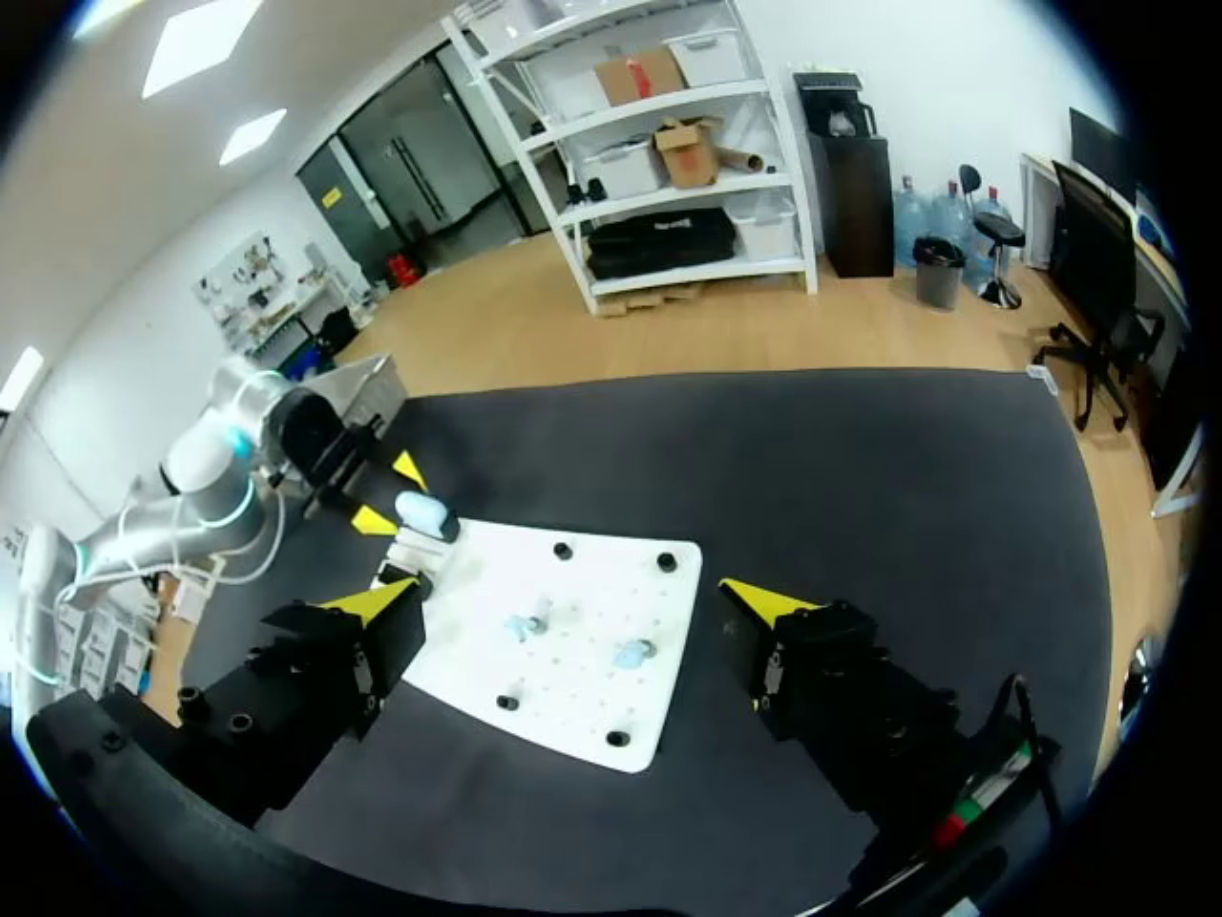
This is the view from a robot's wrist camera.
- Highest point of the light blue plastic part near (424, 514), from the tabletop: 5.7 cm
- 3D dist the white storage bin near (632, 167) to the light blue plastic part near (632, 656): 172.9 cm
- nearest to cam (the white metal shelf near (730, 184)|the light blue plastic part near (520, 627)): The light blue plastic part
